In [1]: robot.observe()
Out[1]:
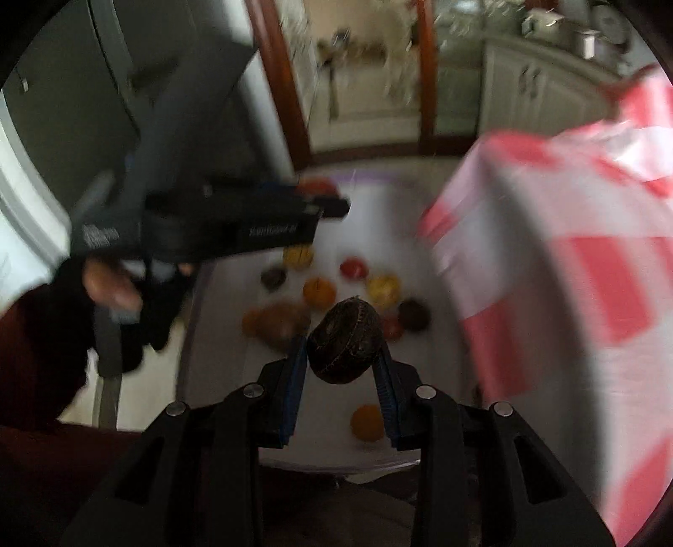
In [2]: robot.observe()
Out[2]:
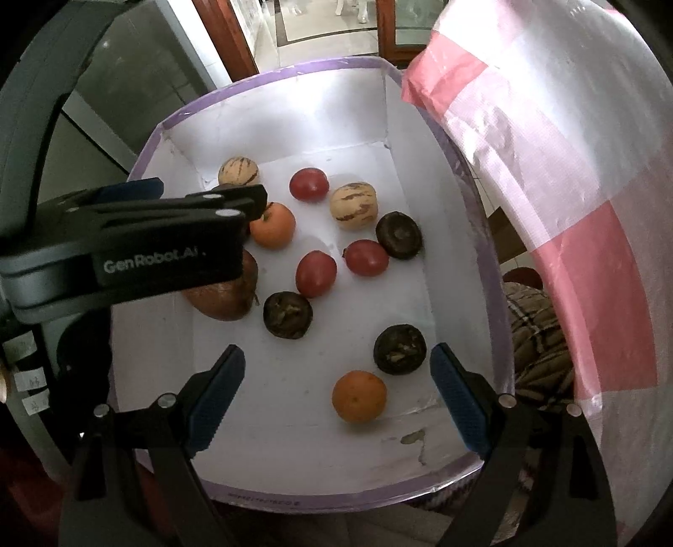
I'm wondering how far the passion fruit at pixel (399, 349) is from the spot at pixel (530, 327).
0.204 m
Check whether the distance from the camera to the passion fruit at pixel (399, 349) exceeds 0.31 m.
no
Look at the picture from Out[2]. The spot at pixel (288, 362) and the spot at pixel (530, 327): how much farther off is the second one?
0.043 m
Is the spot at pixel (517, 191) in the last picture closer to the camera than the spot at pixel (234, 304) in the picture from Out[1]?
yes
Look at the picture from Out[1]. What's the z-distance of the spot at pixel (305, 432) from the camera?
0.250 m
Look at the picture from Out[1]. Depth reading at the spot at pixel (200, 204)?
0.090 m
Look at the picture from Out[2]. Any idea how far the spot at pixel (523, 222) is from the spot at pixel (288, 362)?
0.195 m
